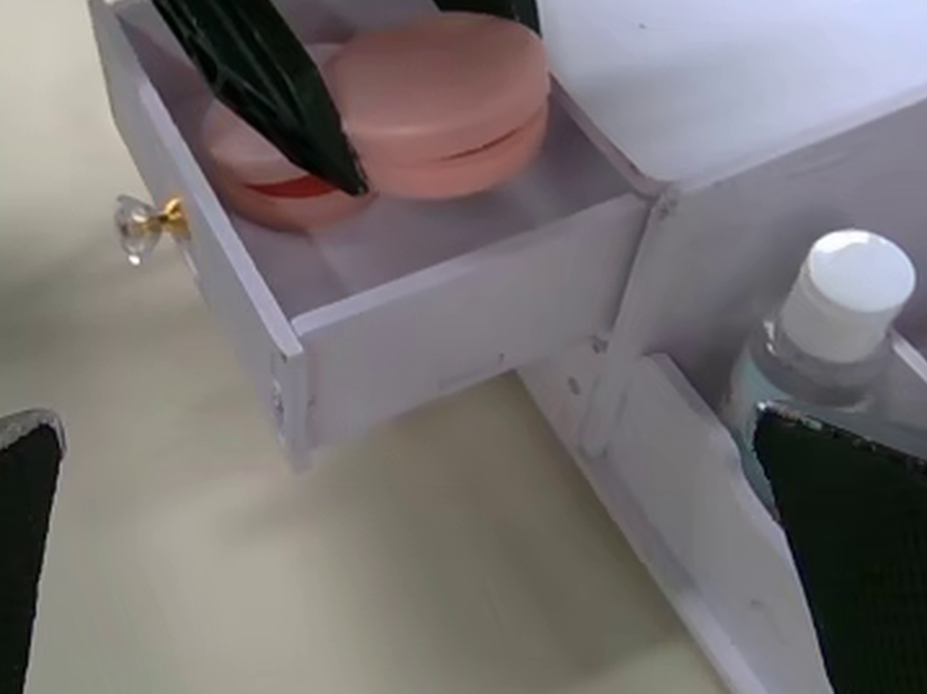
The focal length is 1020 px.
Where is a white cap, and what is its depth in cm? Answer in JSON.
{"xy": [853, 290], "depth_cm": 22.1}
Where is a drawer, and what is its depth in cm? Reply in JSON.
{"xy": [378, 316], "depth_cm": 22.0}
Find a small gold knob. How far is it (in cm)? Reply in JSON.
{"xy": [143, 225], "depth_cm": 26.5}
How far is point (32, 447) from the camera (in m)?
0.096
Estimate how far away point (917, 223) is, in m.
0.280
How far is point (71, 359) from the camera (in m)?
0.356
